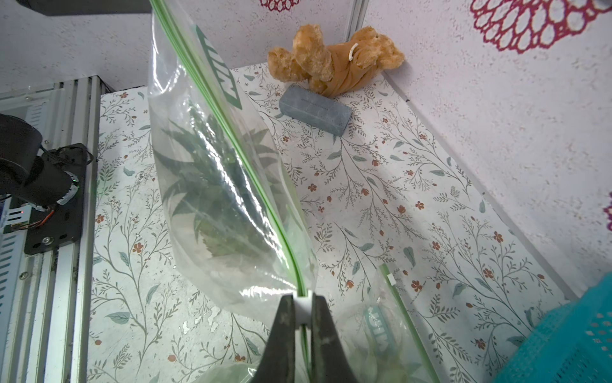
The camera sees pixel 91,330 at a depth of 29.9 cm.
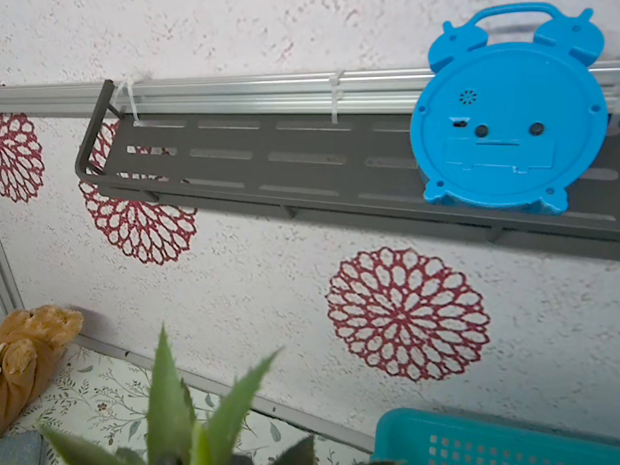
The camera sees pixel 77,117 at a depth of 56.3 cm.
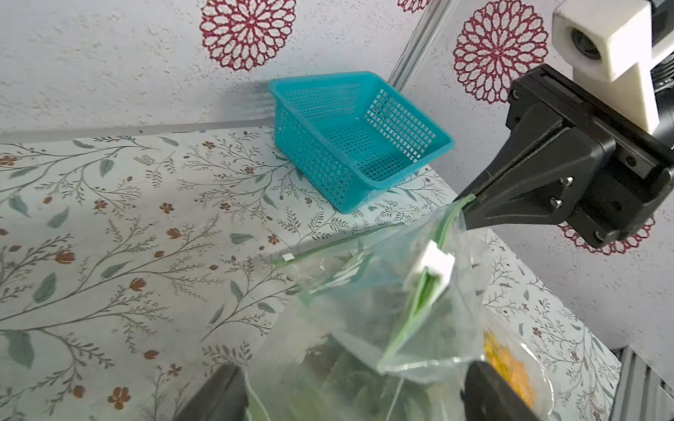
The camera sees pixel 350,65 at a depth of 76.0 cm.
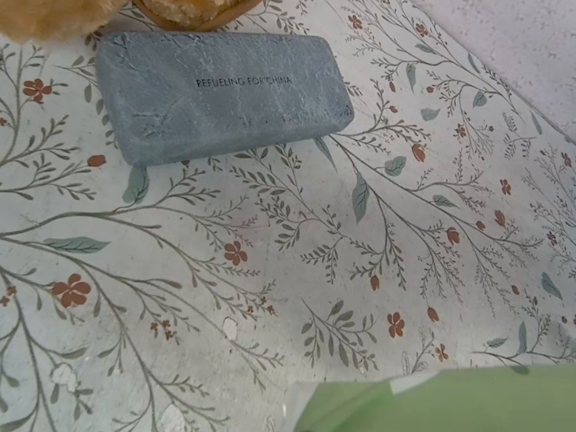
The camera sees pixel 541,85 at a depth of 51.8 cm.
